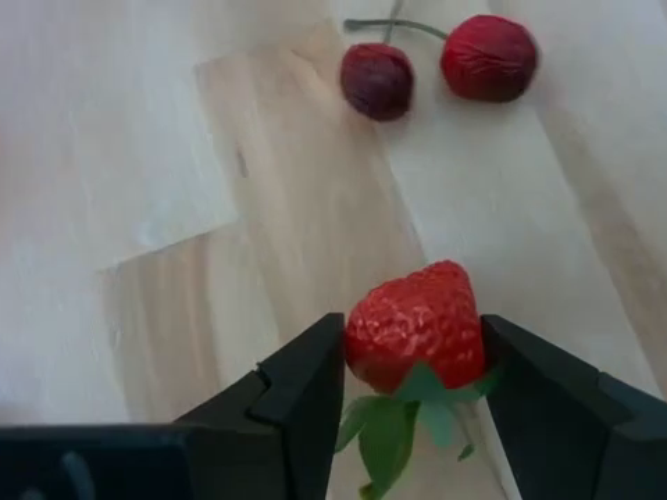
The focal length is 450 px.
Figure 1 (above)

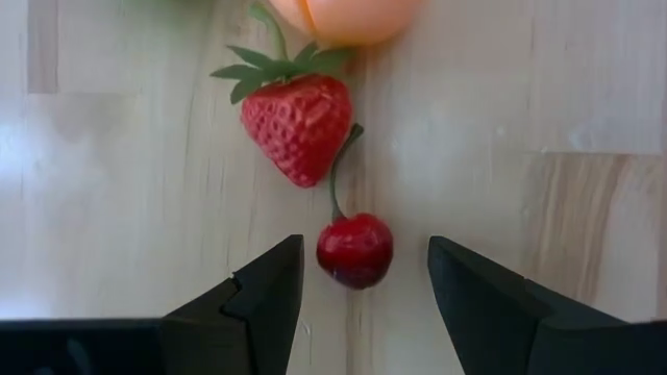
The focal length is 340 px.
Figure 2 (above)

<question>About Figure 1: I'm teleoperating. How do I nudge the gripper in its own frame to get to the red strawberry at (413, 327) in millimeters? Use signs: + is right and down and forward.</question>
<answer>(-2, -9, -14)</answer>
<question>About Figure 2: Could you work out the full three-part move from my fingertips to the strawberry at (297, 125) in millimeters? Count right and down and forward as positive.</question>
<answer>(-20, -41, -7)</answer>
